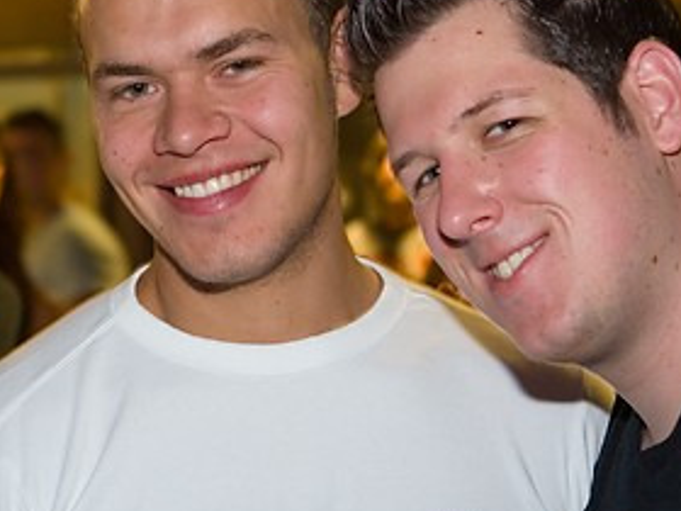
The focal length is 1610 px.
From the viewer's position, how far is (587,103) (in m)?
1.72

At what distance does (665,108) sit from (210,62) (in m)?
0.57

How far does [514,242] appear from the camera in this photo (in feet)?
5.59

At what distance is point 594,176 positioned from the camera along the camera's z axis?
66.7 inches

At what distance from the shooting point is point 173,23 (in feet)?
6.51

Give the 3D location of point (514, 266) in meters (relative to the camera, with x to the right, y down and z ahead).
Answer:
(0.18, 0.01, 1.72)

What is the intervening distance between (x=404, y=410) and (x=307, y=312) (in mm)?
175

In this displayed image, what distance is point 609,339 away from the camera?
1698 mm

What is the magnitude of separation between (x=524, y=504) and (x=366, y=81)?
0.55 metres

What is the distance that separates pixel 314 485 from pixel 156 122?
49 cm

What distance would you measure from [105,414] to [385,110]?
0.49 metres

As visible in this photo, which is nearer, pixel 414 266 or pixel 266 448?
pixel 266 448

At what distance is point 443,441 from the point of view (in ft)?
6.51

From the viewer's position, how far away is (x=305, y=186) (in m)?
2.05

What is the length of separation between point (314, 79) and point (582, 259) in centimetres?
53

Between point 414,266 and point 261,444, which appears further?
point 414,266

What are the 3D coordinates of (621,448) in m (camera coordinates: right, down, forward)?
(0.30, 0.21, 1.82)

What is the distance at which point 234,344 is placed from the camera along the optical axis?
2.00 metres

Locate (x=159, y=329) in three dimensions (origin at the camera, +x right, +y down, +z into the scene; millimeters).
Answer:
(-225, 93, 2000)

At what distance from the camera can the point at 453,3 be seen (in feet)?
5.81
